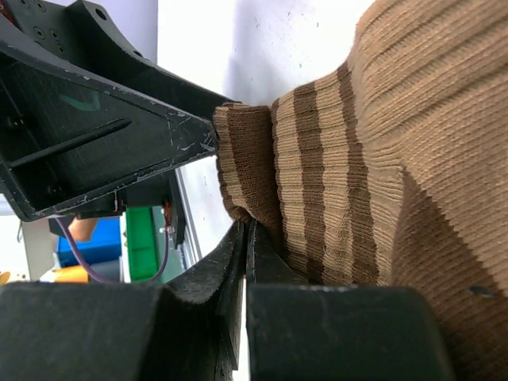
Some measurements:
In this image, is the brown-and-tan striped fabric sock near (386,182) less than 0.04 m from the tips of the fingers? Write 1 for yes and 0 for no.
0
